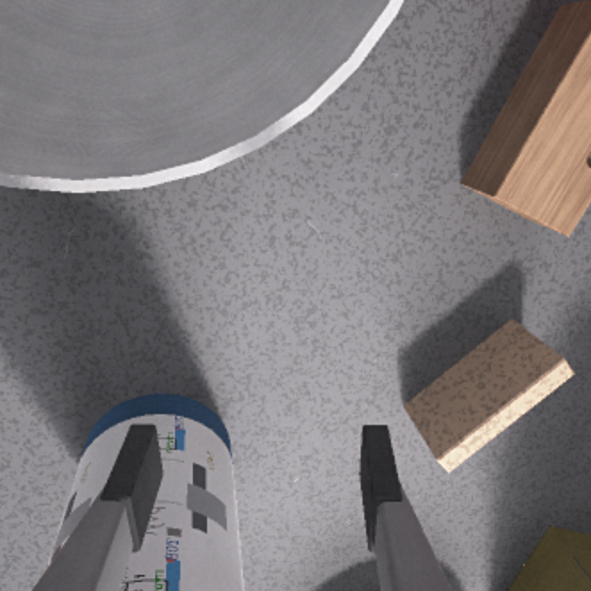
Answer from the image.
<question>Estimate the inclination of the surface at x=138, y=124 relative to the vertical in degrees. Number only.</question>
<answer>30</answer>
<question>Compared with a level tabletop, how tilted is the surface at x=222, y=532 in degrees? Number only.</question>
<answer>90</answer>
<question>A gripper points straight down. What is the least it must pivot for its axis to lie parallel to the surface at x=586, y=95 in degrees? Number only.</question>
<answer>90</answer>
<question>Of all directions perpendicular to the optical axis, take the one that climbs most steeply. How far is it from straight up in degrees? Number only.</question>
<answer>65</answer>
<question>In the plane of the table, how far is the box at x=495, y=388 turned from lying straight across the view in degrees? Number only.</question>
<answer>39</answer>
